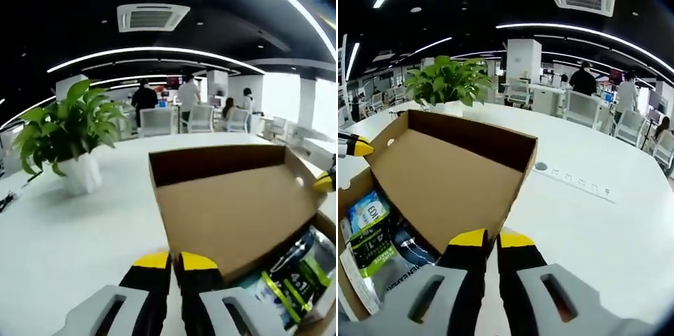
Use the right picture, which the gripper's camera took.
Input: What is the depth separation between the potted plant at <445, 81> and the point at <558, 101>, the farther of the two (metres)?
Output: ~2.56 m.
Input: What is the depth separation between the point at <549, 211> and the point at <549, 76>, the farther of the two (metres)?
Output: ~4.49 m.
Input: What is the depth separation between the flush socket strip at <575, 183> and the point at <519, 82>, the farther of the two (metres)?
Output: ~2.51 m.
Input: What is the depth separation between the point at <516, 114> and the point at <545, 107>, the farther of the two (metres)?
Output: ~1.97 m.
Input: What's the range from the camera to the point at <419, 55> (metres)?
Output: ~4.29 m.
